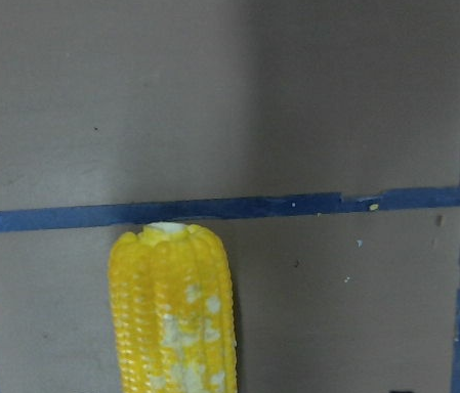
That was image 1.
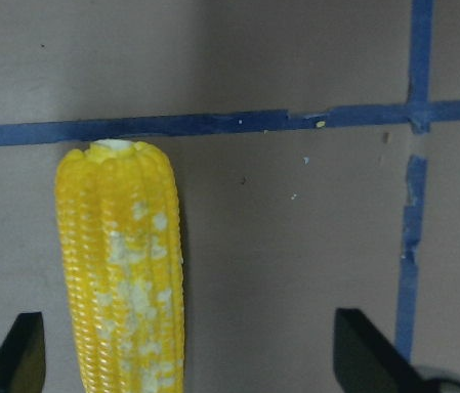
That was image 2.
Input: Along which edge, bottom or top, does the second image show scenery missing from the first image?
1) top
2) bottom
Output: 2
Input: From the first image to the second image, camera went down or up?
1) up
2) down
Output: 2
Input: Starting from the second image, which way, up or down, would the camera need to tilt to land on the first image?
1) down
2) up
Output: 2
